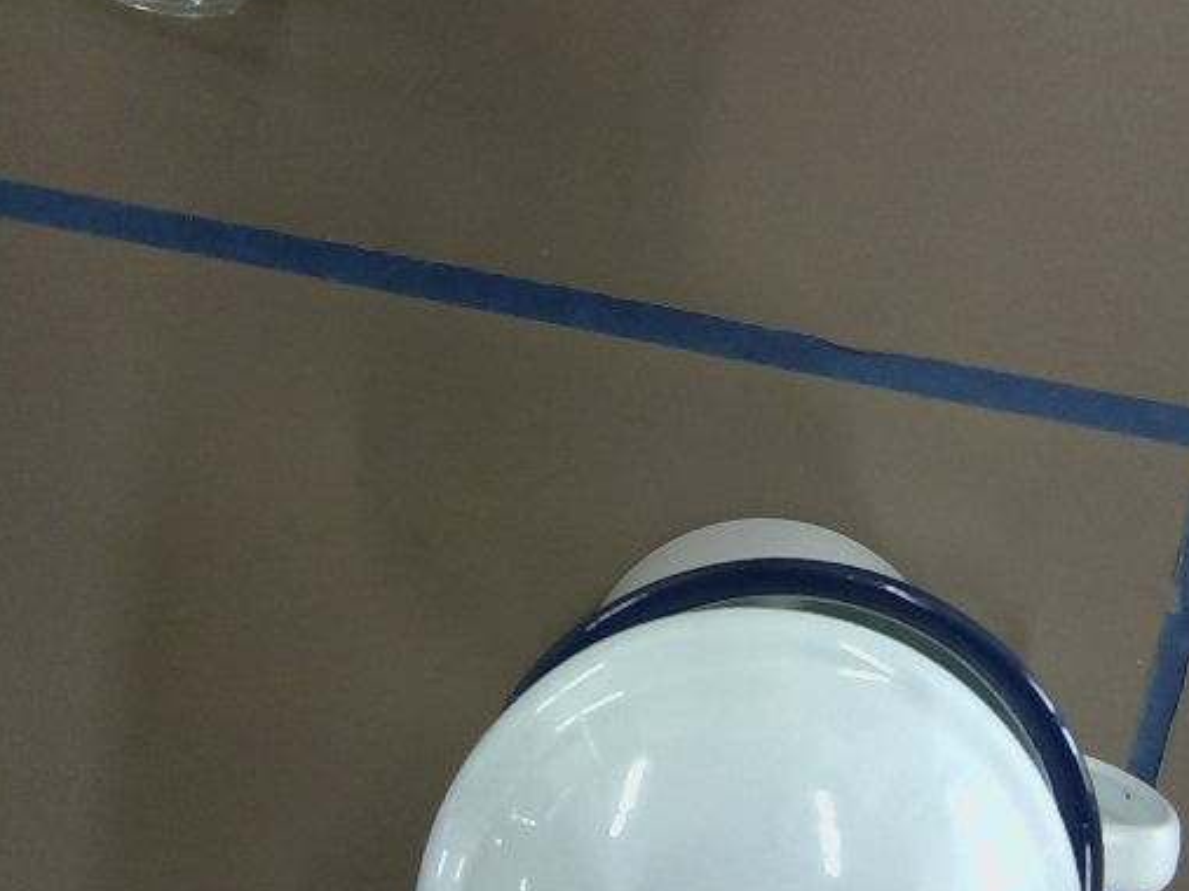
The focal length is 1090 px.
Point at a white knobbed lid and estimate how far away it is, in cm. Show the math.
Position in the image: (772, 779)
Opposite edges: (439, 817), (1058, 817)
Size in the image = 1058 - 439 = 619 px
True size ≈ 9.2 cm
Distance from the camera = focal length × true size / size in the image = 1090 × 9.2 / 619 = 16.2 cm
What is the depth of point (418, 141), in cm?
27.3
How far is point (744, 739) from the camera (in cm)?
15.2
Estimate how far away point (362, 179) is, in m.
0.275
